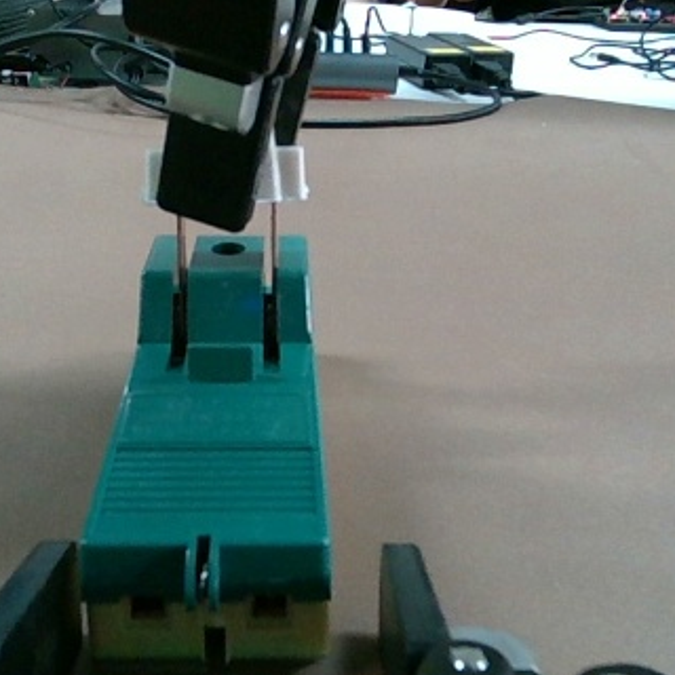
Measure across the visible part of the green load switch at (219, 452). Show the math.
Real size ≈ 4.2 cm
Endpoints: (106, 452), (323, 452)
Size in the image = 323 - 106 = 217 px
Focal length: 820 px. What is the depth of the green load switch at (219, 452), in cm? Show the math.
Depth = focal length × real size / size in the image = 820 × 4.2 / 217 = 15.9 cm
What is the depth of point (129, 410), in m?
0.172
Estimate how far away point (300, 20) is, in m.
0.165
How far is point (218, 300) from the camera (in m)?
0.197
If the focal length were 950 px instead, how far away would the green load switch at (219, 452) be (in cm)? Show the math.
Depth = focal length × real size / size in the image = 950 × 4.2 / 217 = 18.4 cm
